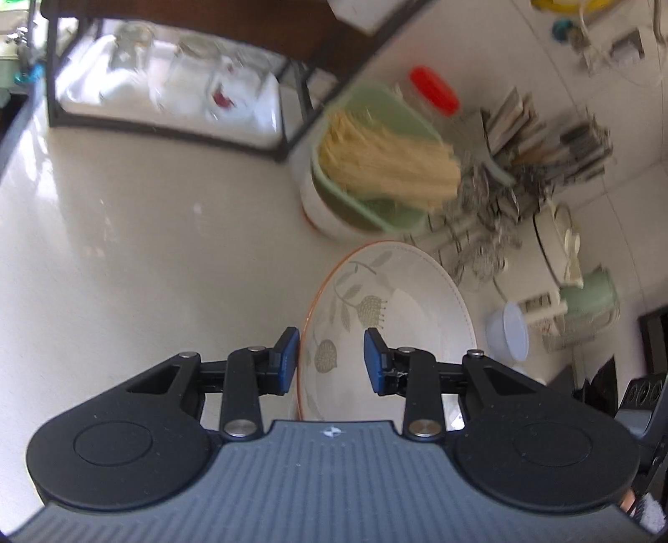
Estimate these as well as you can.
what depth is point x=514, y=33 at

0.335 m

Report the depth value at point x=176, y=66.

0.264 m

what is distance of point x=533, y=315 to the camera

0.582 m

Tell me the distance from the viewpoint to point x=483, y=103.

0.480 m

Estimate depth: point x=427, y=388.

0.077 m

